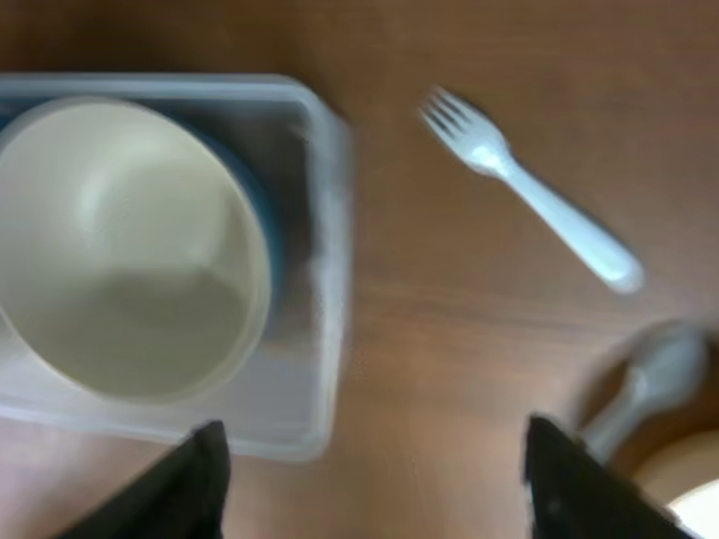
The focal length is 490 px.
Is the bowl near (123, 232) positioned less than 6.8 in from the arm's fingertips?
no
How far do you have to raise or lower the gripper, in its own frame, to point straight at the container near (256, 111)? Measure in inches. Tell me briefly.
Just 1.3 in up.
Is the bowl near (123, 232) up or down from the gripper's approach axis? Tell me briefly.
It's down.
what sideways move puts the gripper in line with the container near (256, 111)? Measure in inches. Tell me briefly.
2.8 in left, approximately.
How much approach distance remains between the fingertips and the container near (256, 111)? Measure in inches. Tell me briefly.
Approx. 9.9 in.
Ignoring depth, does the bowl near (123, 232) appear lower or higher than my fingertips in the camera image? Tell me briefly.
In the camera image, the bowl near (123, 232) appears higher than the fingertips.
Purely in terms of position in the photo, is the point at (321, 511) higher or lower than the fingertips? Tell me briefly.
In the photo, the point at (321, 511) appears lower than the fingertips.
